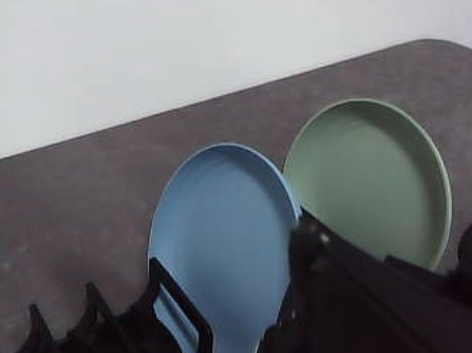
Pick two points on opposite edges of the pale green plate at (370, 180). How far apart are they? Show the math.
Real size: about 18.0 cm
Edge pixels: (299, 129), (451, 222)
Apparent size = sqrt((451 - 299)^2 + (222 - 129)^2) = 178 px
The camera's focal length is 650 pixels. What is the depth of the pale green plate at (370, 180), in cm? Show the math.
Depth = focal length * real size / apparent size = 650 * 18.0 / 178 = 65.7 cm
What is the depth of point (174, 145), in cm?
93.4
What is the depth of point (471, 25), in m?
1.257
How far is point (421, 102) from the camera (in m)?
0.994
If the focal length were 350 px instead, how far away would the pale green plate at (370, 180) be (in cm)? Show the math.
Depth = focal length * real size / apparent size = 350 * 18.0 / 178 = 35.4 cm
